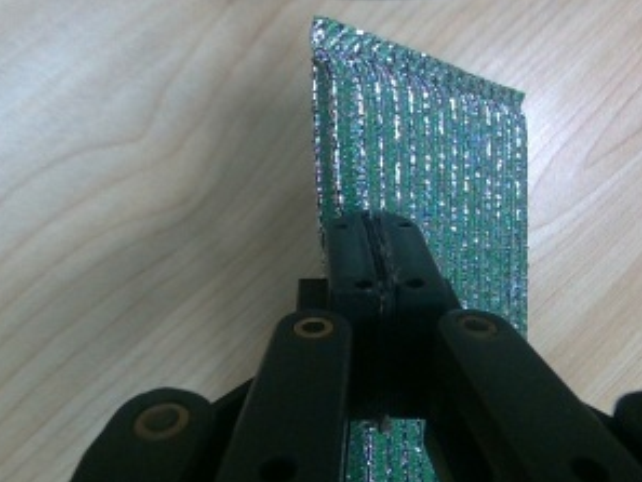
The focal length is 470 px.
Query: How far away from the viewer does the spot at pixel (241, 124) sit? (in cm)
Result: Close to 15.9 cm.
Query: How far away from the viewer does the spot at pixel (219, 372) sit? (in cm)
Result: Close to 16.4 cm.
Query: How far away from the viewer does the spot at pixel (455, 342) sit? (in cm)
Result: Close to 7.0 cm.
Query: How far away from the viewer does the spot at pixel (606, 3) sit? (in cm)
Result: Close to 18.3 cm.
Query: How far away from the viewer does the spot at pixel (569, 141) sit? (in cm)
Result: Close to 18.4 cm.
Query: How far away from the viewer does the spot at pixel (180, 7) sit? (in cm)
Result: Close to 15.2 cm.
